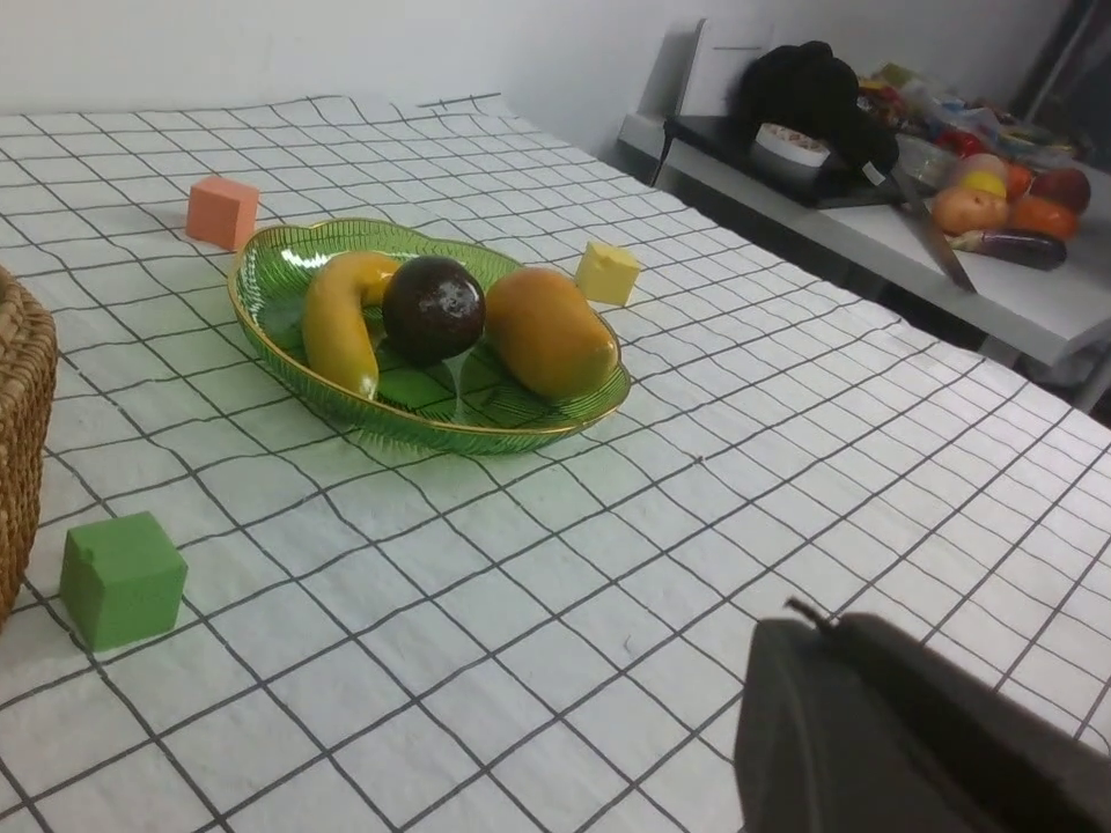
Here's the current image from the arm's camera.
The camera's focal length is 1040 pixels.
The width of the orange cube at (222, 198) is 0.046 metres.
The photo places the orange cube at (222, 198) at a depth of 0.730 metres.
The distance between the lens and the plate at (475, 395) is 0.640 metres.
